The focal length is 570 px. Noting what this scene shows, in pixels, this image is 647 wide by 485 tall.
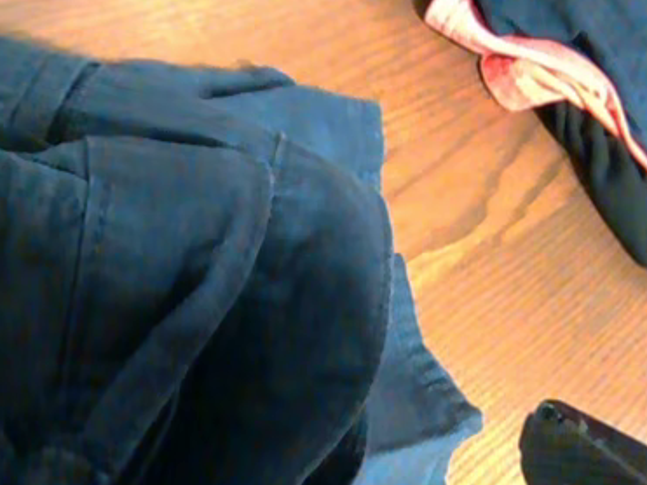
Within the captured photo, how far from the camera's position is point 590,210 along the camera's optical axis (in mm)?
359

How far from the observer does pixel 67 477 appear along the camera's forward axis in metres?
0.143

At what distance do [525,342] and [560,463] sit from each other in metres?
0.225

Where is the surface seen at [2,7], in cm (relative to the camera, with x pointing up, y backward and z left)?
(10.2, -22.9, 13.9)

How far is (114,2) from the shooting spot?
255 mm

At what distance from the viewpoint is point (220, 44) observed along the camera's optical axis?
275 millimetres

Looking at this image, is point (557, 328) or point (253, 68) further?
point (557, 328)

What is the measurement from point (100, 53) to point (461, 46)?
21.8cm

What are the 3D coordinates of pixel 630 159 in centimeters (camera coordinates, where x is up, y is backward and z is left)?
(4.7, -33.9, -17.2)

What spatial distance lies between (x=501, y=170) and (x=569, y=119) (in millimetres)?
52

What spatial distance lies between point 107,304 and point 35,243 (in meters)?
0.025

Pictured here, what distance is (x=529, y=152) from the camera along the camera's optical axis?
351 mm

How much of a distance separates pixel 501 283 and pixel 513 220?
41 mm

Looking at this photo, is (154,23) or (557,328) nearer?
(154,23)

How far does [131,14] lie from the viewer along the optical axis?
257mm

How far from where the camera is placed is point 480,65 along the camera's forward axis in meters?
0.349

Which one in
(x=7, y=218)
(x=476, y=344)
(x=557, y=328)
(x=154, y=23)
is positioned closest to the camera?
(x=7, y=218)

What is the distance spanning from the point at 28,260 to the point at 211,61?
0.518 ft

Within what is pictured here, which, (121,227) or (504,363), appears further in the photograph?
(504,363)

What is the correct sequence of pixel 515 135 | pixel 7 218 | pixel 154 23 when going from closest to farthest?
1. pixel 7 218
2. pixel 154 23
3. pixel 515 135

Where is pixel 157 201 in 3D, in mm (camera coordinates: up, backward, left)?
(11, -151, 46)

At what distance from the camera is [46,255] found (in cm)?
14.5

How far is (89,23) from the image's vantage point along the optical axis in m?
0.246
